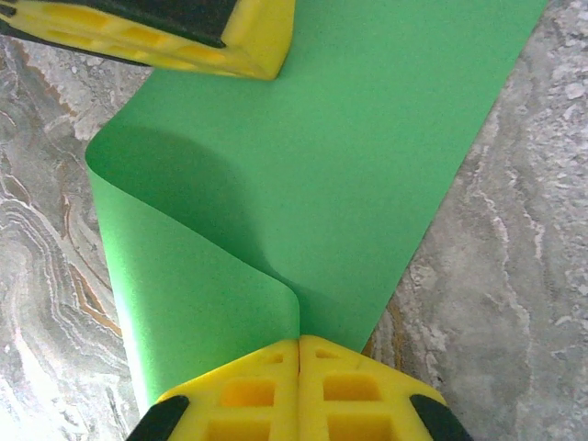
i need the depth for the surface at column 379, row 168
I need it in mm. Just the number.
96
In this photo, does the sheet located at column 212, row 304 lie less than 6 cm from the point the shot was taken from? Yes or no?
no
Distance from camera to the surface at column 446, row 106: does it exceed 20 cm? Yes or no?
no
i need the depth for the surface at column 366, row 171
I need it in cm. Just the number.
9.7
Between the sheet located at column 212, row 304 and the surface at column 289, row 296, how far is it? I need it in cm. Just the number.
2.2
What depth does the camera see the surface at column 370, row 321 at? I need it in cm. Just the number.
9.3
